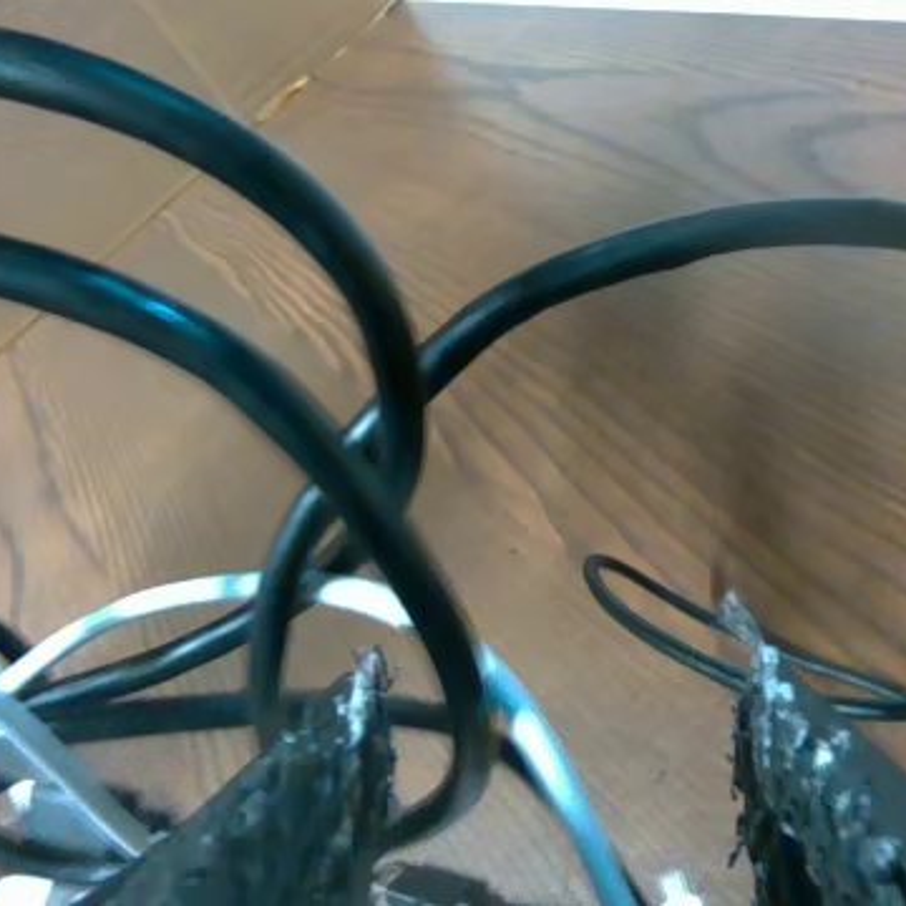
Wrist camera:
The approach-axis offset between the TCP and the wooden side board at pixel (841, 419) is 0.223 m.
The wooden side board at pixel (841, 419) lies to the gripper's right.
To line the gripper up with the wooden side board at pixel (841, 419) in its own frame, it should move 0.116 m to the right and 0.050 m down.
